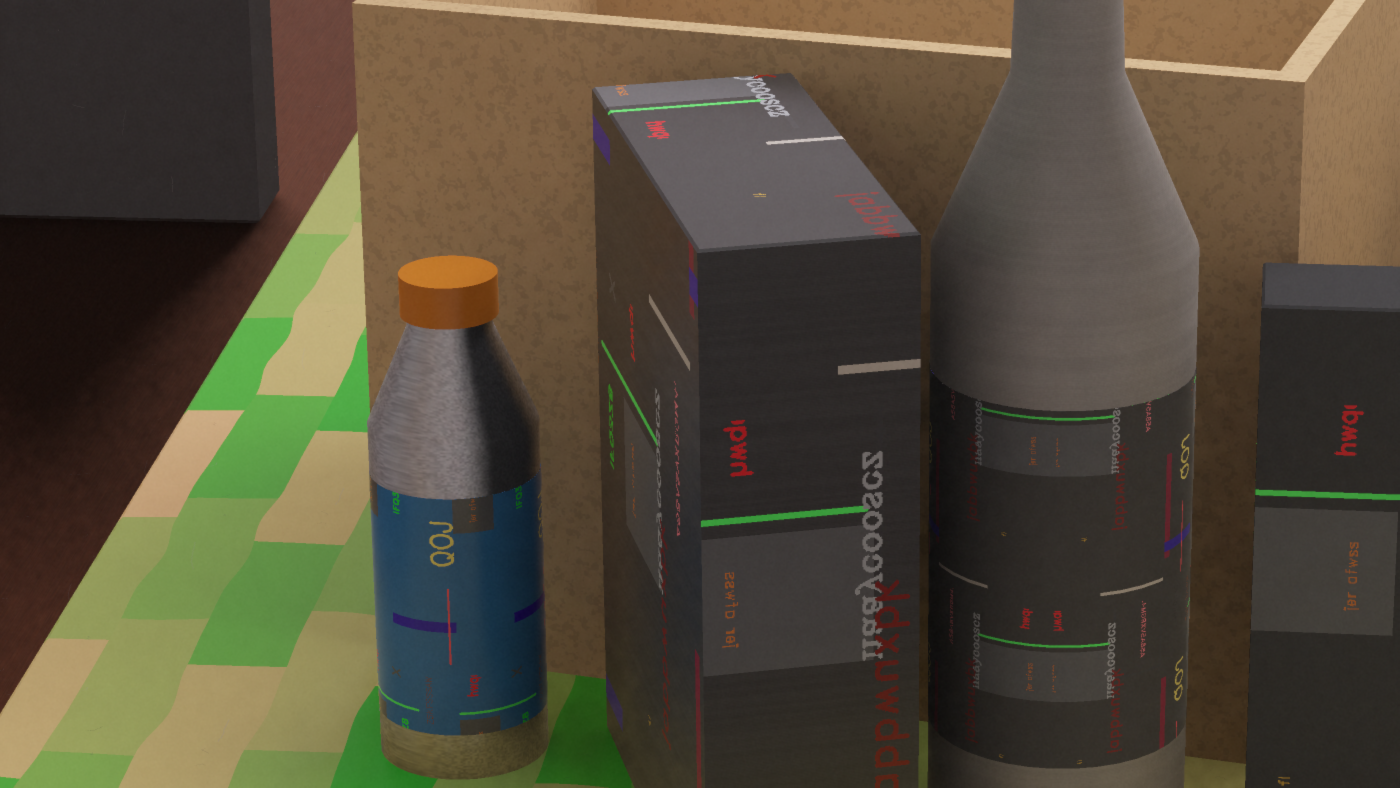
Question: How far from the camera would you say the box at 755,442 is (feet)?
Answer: 3.9

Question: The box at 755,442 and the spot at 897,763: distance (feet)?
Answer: 0.4

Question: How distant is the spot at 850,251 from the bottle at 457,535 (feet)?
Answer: 0.7

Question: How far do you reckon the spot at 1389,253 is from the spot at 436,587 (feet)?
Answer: 1.1

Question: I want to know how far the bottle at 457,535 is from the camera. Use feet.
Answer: 4.3

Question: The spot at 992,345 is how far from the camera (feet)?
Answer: 4.0

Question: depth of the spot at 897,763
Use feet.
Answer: 4.0

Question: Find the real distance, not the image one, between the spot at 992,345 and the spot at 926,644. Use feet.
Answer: 0.6

